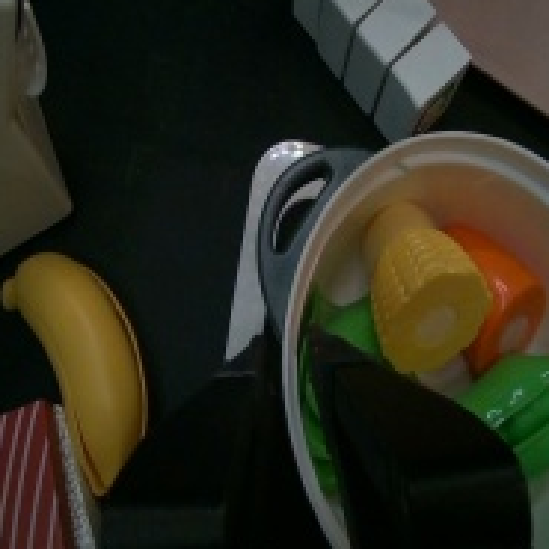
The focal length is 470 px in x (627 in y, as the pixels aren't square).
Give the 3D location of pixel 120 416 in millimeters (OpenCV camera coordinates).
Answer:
(-67, 46, 202)

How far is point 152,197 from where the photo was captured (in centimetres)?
25.9

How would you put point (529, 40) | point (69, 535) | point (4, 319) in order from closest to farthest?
point (69, 535), point (4, 319), point (529, 40)

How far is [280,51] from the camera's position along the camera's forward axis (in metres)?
0.283

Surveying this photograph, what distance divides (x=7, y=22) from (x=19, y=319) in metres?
0.124

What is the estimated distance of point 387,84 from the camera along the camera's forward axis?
0.244m

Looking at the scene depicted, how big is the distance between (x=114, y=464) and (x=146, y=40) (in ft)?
0.616

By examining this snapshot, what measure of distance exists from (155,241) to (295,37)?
128 millimetres

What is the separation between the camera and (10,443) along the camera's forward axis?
0.624ft

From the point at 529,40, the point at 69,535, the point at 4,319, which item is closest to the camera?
the point at 69,535

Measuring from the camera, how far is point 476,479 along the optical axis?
71 mm

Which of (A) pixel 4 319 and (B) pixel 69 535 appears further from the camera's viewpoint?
(A) pixel 4 319

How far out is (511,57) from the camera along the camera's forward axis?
11.37 inches

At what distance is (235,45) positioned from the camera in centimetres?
28.4

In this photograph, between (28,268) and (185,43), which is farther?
(185,43)

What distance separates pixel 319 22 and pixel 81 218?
15.7 cm

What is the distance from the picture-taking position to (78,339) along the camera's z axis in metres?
0.206

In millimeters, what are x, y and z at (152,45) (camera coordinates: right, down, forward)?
(-74, -104, 282)

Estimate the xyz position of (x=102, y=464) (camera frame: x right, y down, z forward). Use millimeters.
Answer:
(-74, 61, 200)

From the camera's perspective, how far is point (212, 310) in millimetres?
244

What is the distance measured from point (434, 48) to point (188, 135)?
13.8cm

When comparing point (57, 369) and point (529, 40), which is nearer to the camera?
point (57, 369)

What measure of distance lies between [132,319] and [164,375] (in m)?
0.028
